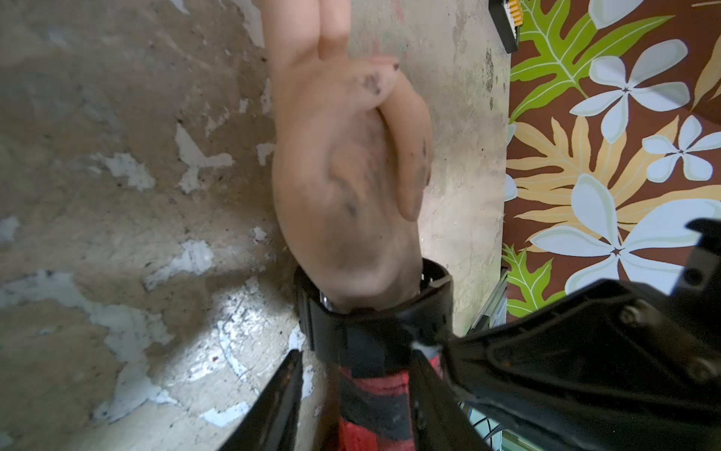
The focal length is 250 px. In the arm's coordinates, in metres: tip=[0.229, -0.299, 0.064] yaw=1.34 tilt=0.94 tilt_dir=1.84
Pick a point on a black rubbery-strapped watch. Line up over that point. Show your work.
Black rubbery-strapped watch: at (364, 340)
Where the gripper would land: (309, 339)
Gap right in the picture ~ 0.007 m
Gap up in the picture ~ 0.006 m
Picture right, in the arm's axes = (cos(yaw), sin(yaw)) = (cos(1.34), sin(1.34)) = (0.229, 0.973)
Picture up, in the arm's axes = (-sin(yaw), cos(yaw)) = (-0.973, 0.229)
Move = gap right * picture right + gap up * picture up = 0.007 * (0.229, 0.973) + 0.006 * (-0.973, 0.229) = (-0.004, 0.008) m
New position = tip + move = (0.229, -0.299) + (-0.004, 0.008) = (0.225, -0.291) m
Length of the move = sqrt((-0.004)**2 + 0.008**2) = 0.009 m
Lined up before moving (within 0.02 m)? 0.009 < 0.02, so yes
